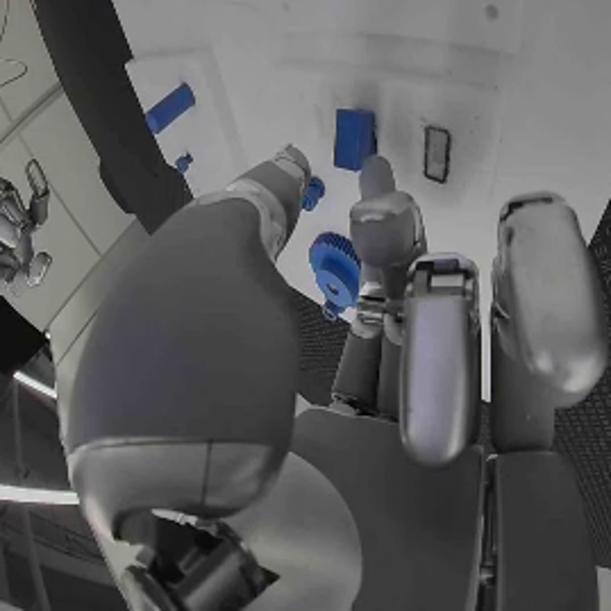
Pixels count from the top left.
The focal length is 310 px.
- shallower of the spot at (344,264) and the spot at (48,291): spot at (344,264)
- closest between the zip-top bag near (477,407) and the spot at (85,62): No zip-top bag visible
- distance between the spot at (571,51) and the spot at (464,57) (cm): 4
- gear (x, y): (330,275)
